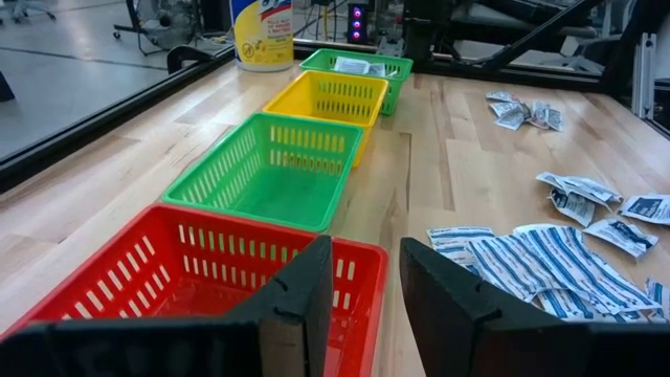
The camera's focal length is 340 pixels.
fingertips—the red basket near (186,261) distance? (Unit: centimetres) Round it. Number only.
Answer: 20
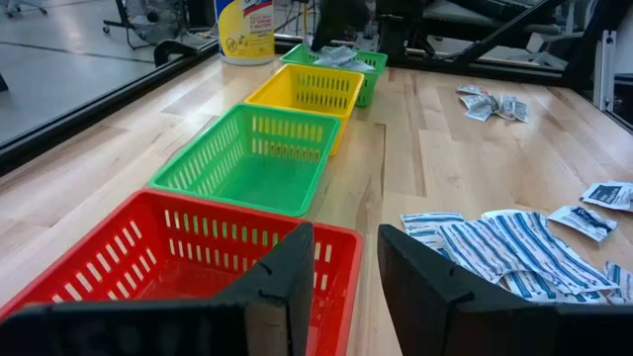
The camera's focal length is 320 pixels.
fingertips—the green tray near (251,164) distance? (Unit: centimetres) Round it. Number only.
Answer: 29
